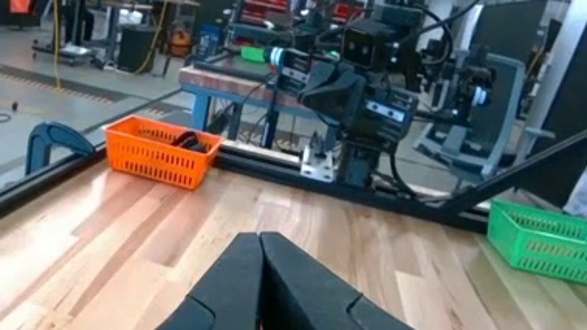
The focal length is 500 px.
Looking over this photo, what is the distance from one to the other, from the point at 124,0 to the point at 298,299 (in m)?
5.502

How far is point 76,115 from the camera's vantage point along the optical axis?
3879 millimetres

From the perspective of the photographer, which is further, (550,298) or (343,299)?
(550,298)

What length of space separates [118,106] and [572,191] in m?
3.627

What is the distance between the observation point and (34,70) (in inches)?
195.55

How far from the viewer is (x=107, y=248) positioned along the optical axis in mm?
469

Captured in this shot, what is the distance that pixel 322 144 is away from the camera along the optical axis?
36.71 inches

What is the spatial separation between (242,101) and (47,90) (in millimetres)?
3378

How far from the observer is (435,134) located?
338.6 cm

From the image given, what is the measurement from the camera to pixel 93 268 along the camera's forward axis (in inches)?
16.94

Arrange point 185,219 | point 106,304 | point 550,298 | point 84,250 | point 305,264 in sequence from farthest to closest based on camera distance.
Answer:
point 550,298
point 185,219
point 84,250
point 106,304
point 305,264

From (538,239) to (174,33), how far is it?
5074mm

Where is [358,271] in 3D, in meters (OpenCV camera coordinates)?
(0.069, 0.117, 0.562)

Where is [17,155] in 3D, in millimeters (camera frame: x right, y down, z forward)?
(-1668, -57, 2831)

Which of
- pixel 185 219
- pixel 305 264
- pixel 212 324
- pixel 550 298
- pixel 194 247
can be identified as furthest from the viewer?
pixel 550 298

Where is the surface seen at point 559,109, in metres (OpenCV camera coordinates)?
(1.864, -0.394, 3.869)

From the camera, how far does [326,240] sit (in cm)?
61.9

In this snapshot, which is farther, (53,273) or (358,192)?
(358,192)

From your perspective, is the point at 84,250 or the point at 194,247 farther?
the point at 194,247

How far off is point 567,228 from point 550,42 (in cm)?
423.2

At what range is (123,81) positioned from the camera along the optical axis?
5.248 meters

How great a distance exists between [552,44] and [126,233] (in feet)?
15.431

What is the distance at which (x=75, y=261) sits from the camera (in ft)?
1.421
